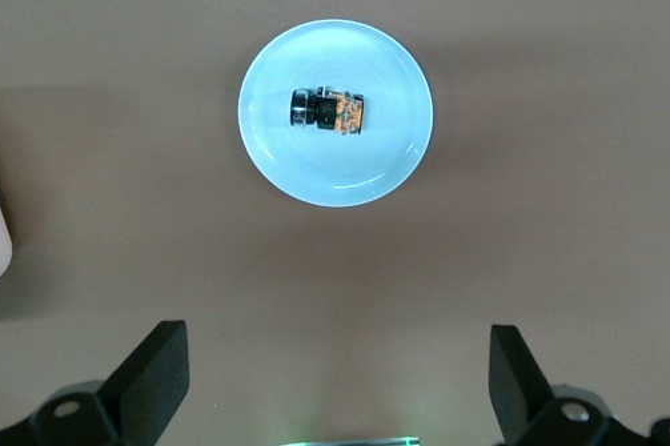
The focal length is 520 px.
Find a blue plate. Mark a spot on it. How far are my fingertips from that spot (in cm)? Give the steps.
Where the fingertips would meet: at (343, 337), depth ≈ 16.4 cm
Blue plate: at (319, 167), depth ≈ 52.0 cm
Forward = object depth - fingertip depth = 52.0 - 16.4 = 35.6 cm
Right of the fingertips ≈ -4.8 cm
Down from the fingertips ≈ -4.2 cm
Straight-line distance = sqrt(forward^2 + right^2 + down^2) = sqrt(35.6^2 + (-4.8)^2 + (-4.2)^2) = 36.2 cm
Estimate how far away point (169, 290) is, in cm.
56.8
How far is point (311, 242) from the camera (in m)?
0.551
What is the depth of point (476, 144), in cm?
51.8
